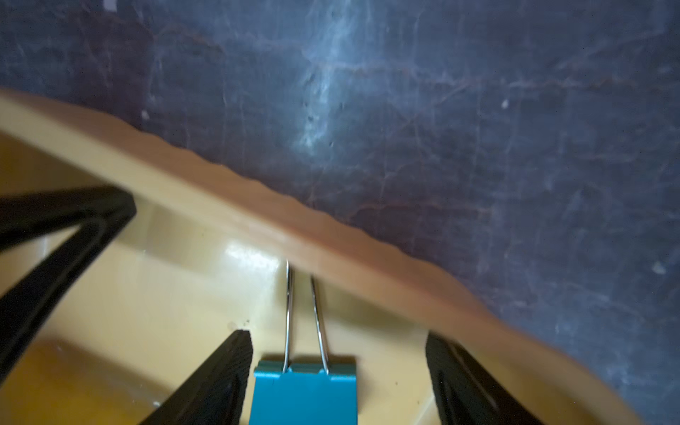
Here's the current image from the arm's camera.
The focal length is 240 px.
how do i move the hand so it points straight at the blue binder clip, left/right and up/down Answer: Left 0.016 m, then down 0.034 m.
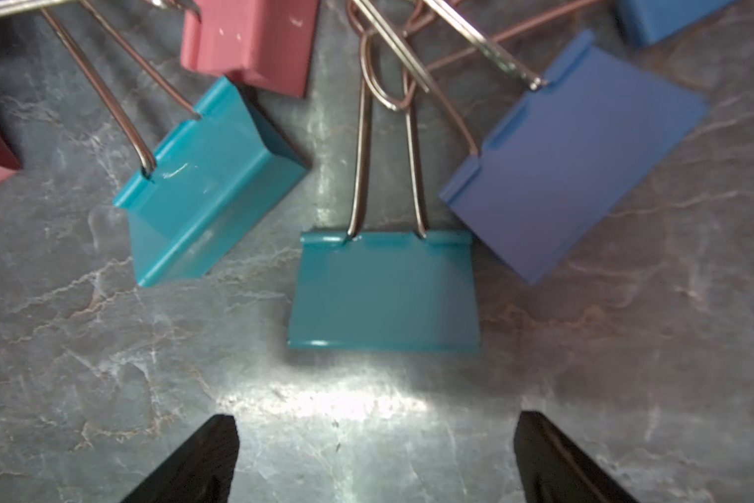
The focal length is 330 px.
how do i move the hand so it points straight at the pink clip at pixel (250, 40), left/right and up/down Answer: Left 0.032 m, then up 0.094 m.
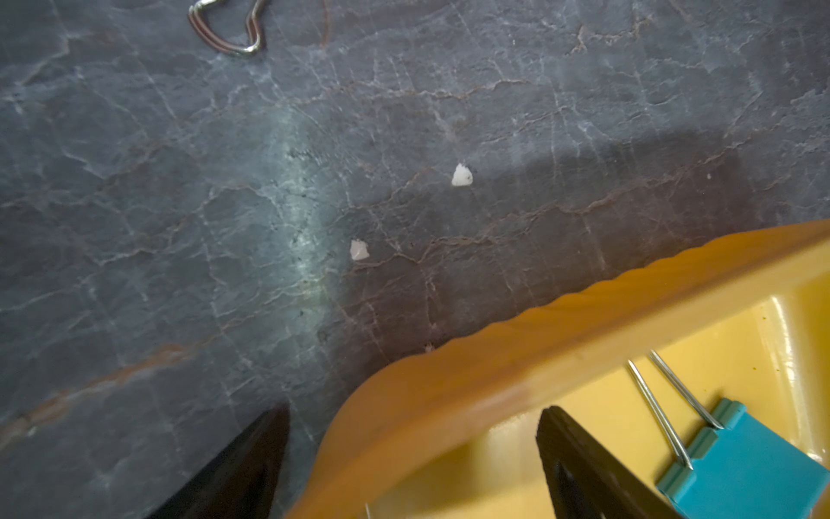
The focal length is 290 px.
how do i move the hand so it points straight at the teal binder clip, left/right and up/down Answer: Right 0.136 m, then down 0.042 m.
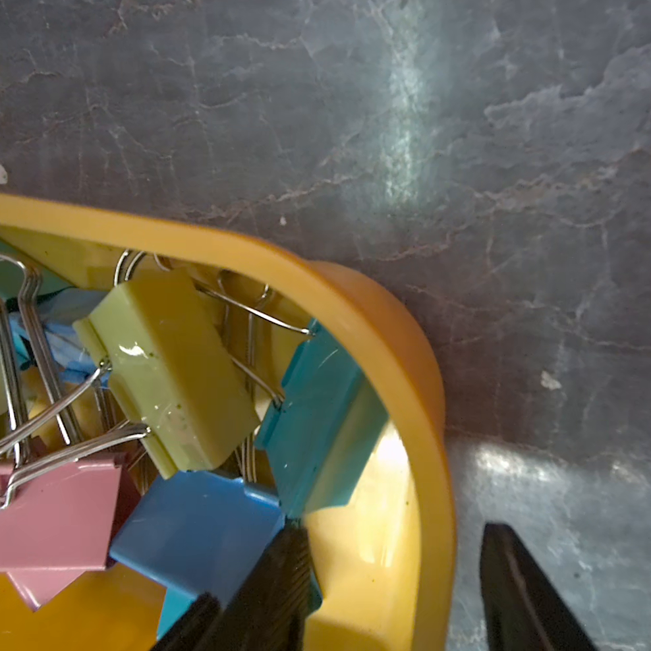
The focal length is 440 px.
how do i move the hand so it points straight at the blue clip at pixel (319, 436), left/right and up/down Answer: Left 0.019 m, then up 0.006 m.
